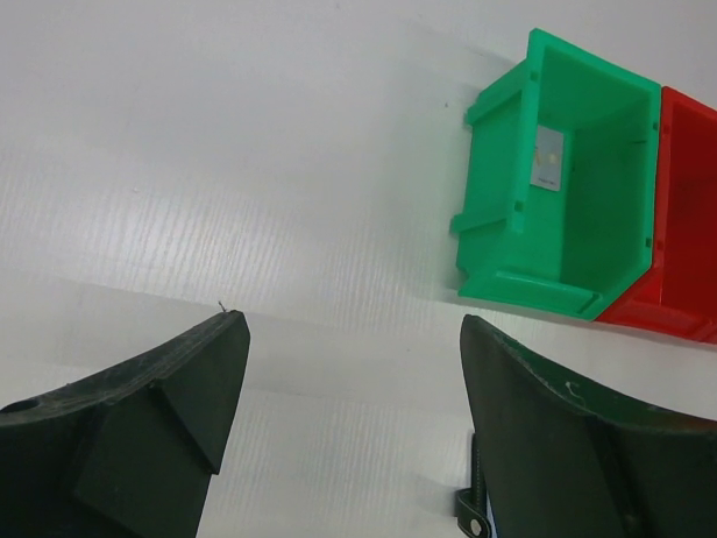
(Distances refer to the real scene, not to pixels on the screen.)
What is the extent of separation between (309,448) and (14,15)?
1.046ft

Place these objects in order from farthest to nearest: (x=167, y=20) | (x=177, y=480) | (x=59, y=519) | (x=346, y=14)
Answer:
(x=346, y=14) > (x=167, y=20) > (x=177, y=480) > (x=59, y=519)

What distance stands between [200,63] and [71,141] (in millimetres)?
94

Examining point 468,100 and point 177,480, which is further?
point 468,100

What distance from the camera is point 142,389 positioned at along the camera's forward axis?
83 millimetres

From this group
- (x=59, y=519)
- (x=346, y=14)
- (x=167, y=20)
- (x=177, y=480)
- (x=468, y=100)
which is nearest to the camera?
(x=59, y=519)

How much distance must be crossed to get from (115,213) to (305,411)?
0.566 feet

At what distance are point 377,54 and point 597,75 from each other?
158mm

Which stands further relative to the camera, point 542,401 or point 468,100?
point 468,100

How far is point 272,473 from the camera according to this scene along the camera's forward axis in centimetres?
29.3

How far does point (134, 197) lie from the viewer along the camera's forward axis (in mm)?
281

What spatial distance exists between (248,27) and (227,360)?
0.268m

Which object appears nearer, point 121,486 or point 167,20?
point 121,486

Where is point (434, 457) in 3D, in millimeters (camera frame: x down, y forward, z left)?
(137, 331, -56)

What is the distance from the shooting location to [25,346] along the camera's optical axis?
0.841ft

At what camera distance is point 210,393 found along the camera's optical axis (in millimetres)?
115

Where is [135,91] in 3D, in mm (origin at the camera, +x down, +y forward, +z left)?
(-111, 286, 140)

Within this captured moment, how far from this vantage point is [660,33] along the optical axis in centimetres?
45.1

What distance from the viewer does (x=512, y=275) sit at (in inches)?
12.27

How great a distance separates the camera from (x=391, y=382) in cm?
32.5

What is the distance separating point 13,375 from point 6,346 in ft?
0.055

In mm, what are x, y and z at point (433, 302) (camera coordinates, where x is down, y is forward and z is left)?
(25, 341, -56)

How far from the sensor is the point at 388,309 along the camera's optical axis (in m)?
0.329
